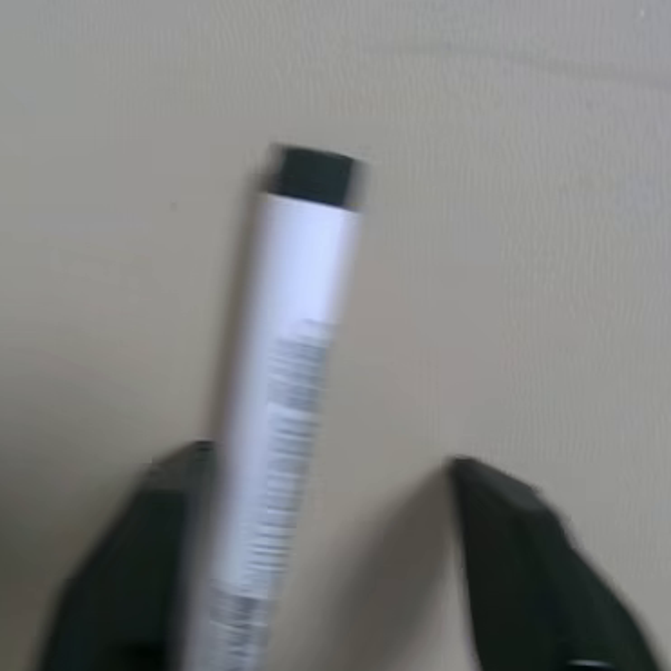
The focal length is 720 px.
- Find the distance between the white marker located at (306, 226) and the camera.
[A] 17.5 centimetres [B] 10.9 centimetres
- B
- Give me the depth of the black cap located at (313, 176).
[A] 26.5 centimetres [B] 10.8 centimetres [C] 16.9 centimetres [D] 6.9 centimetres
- B
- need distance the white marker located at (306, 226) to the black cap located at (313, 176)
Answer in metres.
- 0.008 metres.
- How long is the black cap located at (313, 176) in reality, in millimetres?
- 11 millimetres.
